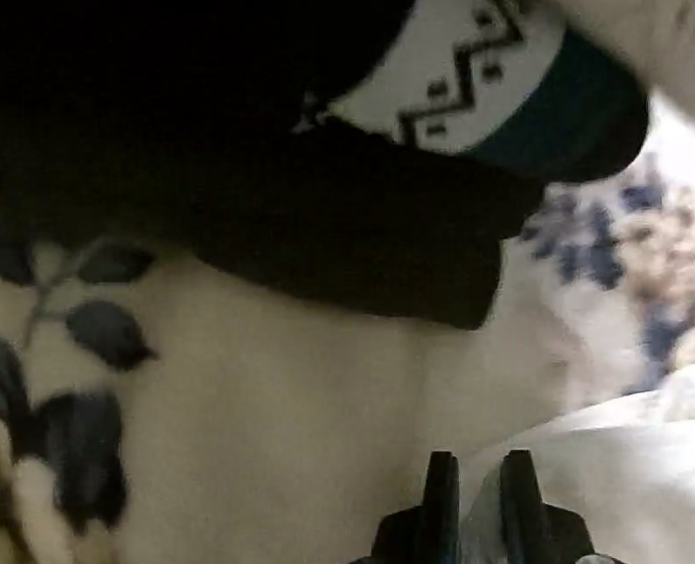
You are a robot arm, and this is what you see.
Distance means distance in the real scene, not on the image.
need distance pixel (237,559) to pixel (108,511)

0.037 meters

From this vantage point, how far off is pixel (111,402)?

0.133 meters

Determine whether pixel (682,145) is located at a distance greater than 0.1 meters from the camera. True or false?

True

